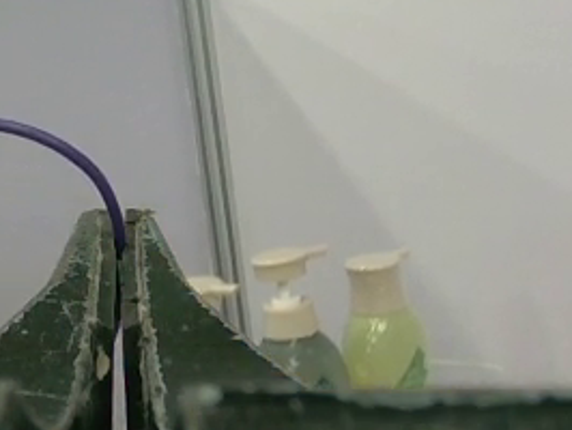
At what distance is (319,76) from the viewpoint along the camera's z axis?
36.98 inches

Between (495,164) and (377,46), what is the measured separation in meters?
0.171

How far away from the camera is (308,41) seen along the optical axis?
0.940m

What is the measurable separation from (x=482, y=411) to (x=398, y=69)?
84.2 cm

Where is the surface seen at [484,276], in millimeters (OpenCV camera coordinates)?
(181, 55, 837)

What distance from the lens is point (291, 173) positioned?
997 millimetres

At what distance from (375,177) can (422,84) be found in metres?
0.115

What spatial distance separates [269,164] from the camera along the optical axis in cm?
101.8

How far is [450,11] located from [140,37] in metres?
0.414

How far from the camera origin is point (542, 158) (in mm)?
771

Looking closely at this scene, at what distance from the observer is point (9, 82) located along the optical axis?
3.059 feet

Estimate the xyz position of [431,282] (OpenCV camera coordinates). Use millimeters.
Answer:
(139, 65, 881)

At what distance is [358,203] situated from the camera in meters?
0.931

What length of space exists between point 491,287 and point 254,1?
417 millimetres

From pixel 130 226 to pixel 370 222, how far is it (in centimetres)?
79.5

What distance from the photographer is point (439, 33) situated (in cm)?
81.9

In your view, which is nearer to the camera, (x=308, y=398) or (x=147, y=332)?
(x=308, y=398)

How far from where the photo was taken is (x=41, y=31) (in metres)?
0.957

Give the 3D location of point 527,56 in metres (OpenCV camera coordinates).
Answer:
(0.205, -0.138, 0.761)
